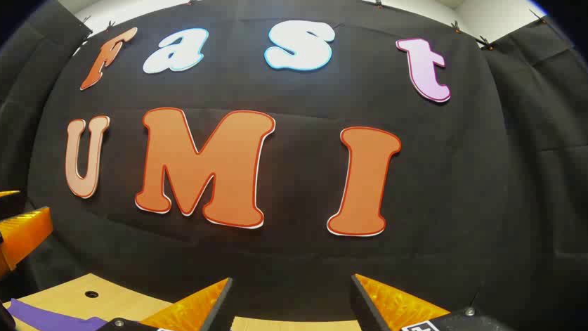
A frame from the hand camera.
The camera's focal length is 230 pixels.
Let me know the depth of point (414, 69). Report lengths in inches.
20.8 inches from the camera.
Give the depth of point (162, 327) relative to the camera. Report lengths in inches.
It's 2.4 inches away.
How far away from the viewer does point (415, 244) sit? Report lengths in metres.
About 0.530 metres from the camera.
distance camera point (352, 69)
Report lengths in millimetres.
It's roughly 520 millimetres from the lens.
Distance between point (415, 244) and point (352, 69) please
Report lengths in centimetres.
Approximately 55.6 centimetres.
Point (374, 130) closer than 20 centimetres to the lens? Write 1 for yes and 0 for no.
0
